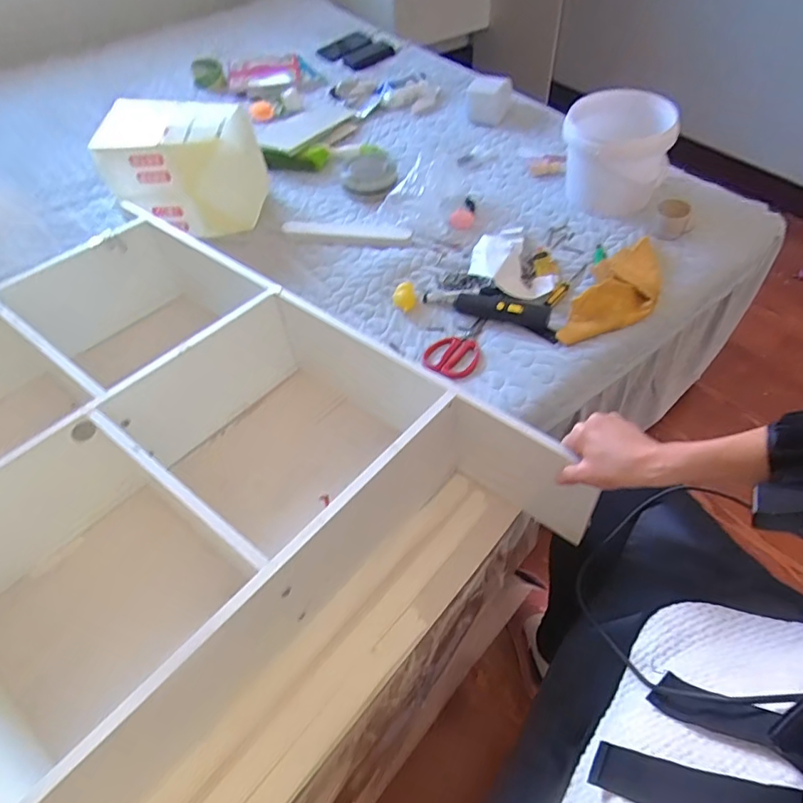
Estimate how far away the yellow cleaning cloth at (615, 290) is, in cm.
89.5
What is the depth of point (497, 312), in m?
0.871
